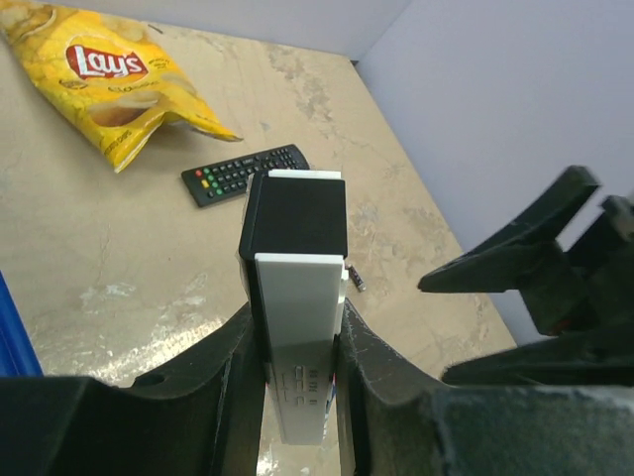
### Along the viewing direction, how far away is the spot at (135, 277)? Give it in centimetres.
Roughly 36.7 cm from the viewpoint.

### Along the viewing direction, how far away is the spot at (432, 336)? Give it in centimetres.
Roughly 59.7 cm from the viewpoint.

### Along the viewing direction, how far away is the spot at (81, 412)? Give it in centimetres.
Roughly 3.5 cm from the viewpoint.

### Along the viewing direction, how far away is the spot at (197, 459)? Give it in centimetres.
Roughly 5.9 cm from the viewpoint.

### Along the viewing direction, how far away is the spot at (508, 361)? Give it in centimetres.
Roughly 20.6 cm from the viewpoint.

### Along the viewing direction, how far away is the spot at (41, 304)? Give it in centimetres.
Roughly 31.2 cm from the viewpoint.

